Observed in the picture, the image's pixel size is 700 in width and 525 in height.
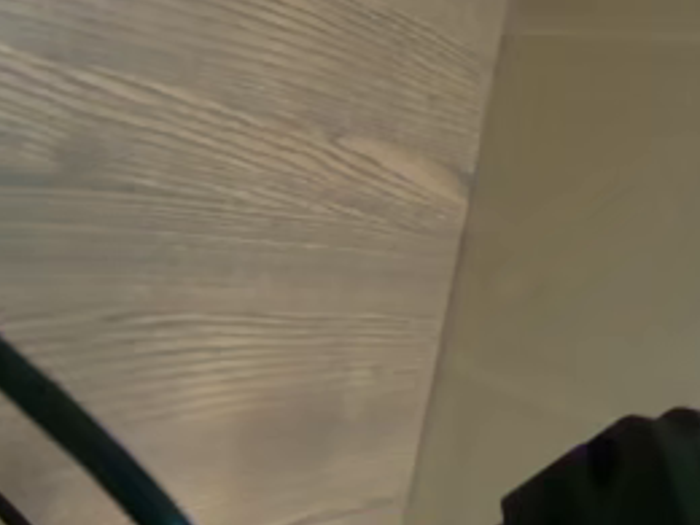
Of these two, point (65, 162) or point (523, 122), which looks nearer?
point (65, 162)

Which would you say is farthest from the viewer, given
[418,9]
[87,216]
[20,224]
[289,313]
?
[418,9]

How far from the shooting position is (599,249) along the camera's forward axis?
0.920 metres

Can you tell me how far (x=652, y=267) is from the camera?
0.885 meters

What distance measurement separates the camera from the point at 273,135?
2.370ft

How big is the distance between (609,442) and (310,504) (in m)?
0.762

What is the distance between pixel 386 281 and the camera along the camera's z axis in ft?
2.950

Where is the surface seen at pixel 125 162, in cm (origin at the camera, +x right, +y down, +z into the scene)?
(-15.7, -6.9, 60.5)

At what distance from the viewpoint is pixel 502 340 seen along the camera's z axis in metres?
0.978

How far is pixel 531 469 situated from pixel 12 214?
2.064 ft

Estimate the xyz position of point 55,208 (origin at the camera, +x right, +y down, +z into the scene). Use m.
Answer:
(-0.194, -0.035, 0.567)

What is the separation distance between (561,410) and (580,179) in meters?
0.245

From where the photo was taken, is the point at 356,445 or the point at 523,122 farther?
the point at 523,122

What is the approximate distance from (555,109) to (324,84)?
31.0 cm

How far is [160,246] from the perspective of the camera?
64.6cm

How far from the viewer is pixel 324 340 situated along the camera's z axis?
832 mm

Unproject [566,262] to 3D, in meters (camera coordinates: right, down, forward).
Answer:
(0.228, 0.001, 0.939)

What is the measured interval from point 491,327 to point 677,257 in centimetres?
21.3

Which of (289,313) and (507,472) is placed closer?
(289,313)

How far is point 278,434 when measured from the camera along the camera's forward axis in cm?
80.4

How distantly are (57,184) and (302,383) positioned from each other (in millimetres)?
335

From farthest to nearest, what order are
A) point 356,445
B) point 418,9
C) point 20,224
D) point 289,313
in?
point 356,445 > point 418,9 > point 289,313 > point 20,224

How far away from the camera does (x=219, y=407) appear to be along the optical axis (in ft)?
2.406
